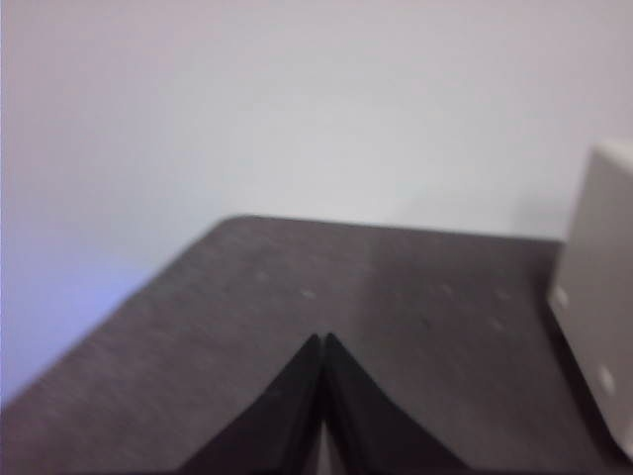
How far away does the dark grey speckled table located at <297, 297> sit from the point where this was shot? No need to be exact. -> 55 centimeters
Need to know the nearer one: the spot at pixel <393, 265> or the cream boxy TOSHIBA toaster oven located at <598, 297>. -> The cream boxy TOSHIBA toaster oven located at <598, 297>
Given the spot at pixel <186, 335> and the spot at pixel <457, 420>, return the one closer to the camera. -> The spot at pixel <457, 420>
Give me the depth of the spot at pixel <510, 109>. No need to be exact. -> 65 centimeters
How far is the spot at pixel <474, 89> from where the picture was taken? No need to be exact. -> 65 centimeters
As seen in the photo, which lies farther from the camera: the spot at pixel <25, 411> or the spot at pixel <45, 85>? -> The spot at pixel <45, 85>
